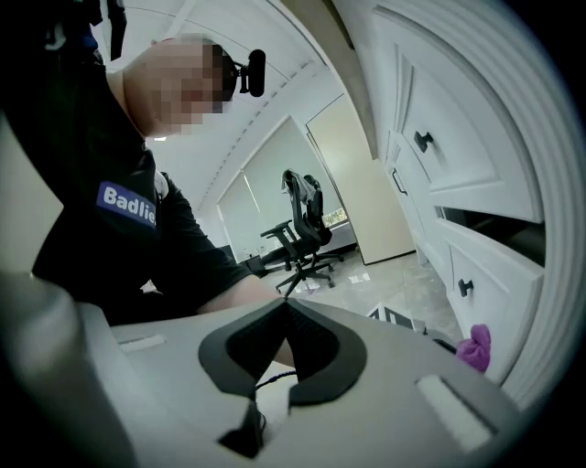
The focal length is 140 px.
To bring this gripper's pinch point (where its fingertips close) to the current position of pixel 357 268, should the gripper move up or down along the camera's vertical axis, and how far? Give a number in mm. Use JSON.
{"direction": "down", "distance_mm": 280}

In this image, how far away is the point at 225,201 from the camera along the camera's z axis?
3.71 meters

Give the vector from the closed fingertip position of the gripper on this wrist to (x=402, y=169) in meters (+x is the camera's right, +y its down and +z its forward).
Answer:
(0.384, -0.271, 0.277)

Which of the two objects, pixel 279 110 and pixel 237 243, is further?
pixel 237 243

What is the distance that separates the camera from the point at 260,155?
2.70 meters

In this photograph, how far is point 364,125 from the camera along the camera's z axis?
40.0cm

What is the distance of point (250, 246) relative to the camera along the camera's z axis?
3321mm

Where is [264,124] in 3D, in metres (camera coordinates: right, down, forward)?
(-0.573, -2.149, 2.334)

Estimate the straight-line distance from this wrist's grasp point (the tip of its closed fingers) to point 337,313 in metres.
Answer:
0.04

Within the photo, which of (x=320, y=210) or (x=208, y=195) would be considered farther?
(x=208, y=195)

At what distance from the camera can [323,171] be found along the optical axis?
6.610 feet

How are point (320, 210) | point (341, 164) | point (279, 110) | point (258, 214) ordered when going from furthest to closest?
point (258, 214) > point (279, 110) > point (320, 210) > point (341, 164)

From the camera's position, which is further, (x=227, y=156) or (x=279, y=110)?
(x=227, y=156)

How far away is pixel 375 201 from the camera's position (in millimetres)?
1090

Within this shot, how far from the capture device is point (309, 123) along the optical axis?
1.50 meters

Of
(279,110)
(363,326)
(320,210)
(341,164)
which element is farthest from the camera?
(279,110)

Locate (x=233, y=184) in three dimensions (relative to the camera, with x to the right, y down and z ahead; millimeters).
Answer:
(-1579, -1279, 3398)

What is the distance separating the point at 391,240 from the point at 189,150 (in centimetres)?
367.7

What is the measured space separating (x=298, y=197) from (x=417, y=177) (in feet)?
3.41

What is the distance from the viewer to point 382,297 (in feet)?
2.12

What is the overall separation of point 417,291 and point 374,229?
2.204 feet

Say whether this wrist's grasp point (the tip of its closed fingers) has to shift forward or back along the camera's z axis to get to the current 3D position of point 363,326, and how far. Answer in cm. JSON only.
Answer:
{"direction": "back", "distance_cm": 4.3}

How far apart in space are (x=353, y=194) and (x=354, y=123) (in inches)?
30.43

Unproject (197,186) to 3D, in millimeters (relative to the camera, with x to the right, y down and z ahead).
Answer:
(-2725, -1331, 3409)

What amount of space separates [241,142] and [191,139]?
42.43 inches

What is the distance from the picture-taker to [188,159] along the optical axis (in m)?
2.44

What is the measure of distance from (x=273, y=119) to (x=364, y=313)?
3114mm
